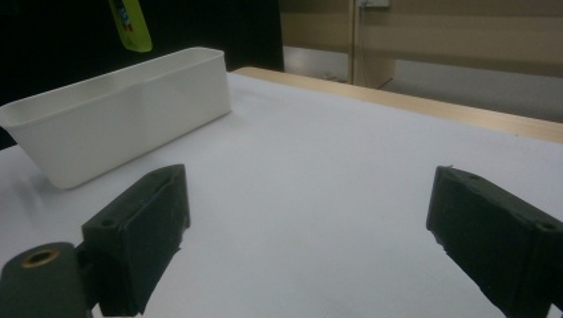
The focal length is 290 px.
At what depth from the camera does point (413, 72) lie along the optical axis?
2.32 metres

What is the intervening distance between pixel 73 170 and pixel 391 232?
35.4 cm

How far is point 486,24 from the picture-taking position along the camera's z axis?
4.184 ft

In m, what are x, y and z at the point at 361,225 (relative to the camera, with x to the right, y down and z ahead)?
(0.071, 0.059, 0.254)

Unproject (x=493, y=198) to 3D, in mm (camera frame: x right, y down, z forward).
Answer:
(55, 10, 74)

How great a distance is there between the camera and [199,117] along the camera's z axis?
1.415ft

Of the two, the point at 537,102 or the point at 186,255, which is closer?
the point at 186,255

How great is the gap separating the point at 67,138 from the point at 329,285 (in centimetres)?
31.8

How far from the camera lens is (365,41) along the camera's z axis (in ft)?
5.54

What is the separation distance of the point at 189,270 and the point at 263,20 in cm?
126.1

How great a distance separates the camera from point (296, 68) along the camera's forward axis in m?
2.66

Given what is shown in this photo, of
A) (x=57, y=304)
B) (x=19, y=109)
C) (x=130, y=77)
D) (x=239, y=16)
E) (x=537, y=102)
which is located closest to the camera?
(x=57, y=304)

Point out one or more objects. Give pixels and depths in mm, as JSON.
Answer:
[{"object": "case", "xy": [132, 25], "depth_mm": 292}, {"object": "bin", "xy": [125, 106], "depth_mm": 352}]

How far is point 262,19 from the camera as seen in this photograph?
4.167ft

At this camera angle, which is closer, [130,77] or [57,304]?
[57,304]

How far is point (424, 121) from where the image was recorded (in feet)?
1.27

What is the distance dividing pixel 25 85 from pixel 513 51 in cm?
177.7

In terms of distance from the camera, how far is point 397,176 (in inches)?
11.89
